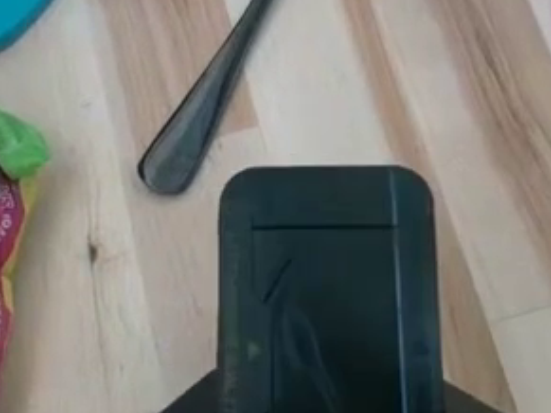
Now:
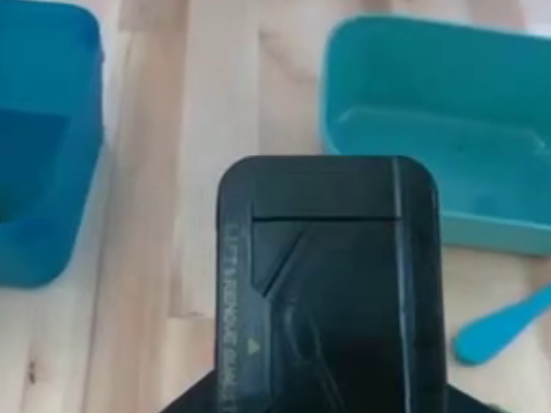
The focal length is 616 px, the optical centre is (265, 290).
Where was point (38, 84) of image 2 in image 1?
out of view
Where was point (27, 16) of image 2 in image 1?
out of view
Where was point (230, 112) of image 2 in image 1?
out of view
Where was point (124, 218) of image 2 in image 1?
out of view
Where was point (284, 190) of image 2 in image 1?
moved
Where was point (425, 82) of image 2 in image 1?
out of view
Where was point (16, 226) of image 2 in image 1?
out of view
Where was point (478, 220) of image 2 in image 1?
out of view
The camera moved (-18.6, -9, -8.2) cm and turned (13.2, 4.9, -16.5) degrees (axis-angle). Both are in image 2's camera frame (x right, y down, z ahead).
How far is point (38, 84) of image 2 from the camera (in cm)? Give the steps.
Same point in image 1: out of view, so can't triangulate
Depth by eye ≈ 32.6 cm
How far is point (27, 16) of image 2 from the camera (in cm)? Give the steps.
Same point in image 1: out of view, so can't triangulate
Depth by eye ≈ 29.2 cm
